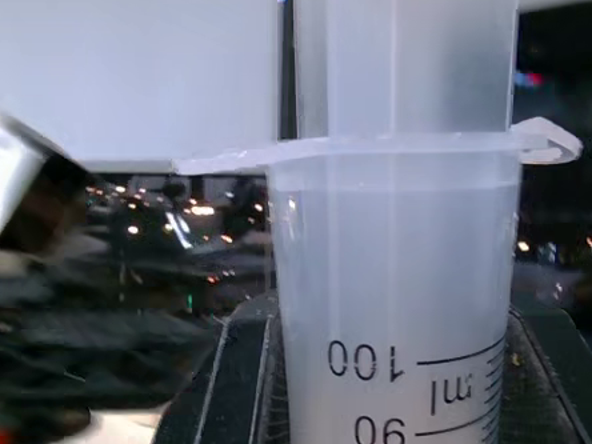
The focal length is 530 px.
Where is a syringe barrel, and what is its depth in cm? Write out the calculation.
Location: (407, 47)
Edges: (296, 51), (513, 51)
Apparent span = 513 − 296 = 217 px
Actual span ≈ 2.8 cm
Distance from the camera = focal length × actual span ÷ apparent span = 530 × 2.8 ÷ 217 = 6.8 cm
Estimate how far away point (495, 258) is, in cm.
6.8
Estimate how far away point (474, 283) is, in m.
0.066
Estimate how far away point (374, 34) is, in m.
0.063
